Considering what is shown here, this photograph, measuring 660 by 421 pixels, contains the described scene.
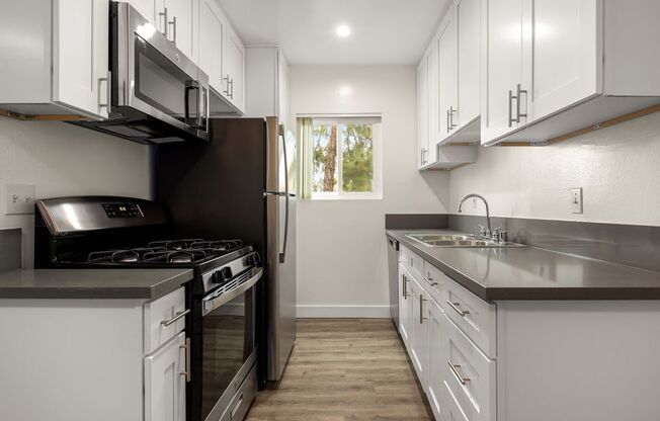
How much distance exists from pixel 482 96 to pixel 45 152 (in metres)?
1.95

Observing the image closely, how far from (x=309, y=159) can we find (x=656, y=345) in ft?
10.4

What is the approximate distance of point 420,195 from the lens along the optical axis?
3.93 metres

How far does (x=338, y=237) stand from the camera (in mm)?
3990

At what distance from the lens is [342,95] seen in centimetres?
395

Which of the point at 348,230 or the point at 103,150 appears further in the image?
the point at 348,230

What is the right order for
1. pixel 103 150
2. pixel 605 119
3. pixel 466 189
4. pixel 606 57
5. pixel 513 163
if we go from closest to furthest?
pixel 606 57 → pixel 605 119 → pixel 103 150 → pixel 513 163 → pixel 466 189

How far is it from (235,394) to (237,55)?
8.18 ft

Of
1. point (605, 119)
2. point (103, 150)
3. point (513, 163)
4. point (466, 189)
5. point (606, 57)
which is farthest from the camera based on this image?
point (466, 189)

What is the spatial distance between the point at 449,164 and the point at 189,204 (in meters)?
2.09

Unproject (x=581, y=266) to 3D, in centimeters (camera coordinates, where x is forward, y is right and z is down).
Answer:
(145, 90, 20)

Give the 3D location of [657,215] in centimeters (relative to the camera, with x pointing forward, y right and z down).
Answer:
(134, 108, 2)

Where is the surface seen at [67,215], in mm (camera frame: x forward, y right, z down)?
(1646, -1065, 18)

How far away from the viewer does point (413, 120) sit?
3928 millimetres

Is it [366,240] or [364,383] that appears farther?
[366,240]

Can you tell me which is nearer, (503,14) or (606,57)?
(606,57)

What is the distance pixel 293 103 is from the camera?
395 centimetres

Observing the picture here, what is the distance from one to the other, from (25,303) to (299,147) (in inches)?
117

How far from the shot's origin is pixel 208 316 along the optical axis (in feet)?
5.03

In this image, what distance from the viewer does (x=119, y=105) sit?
1.48 metres

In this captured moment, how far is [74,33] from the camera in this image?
1334 mm

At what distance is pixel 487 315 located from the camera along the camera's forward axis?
1156 mm

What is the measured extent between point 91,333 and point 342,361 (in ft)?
6.47
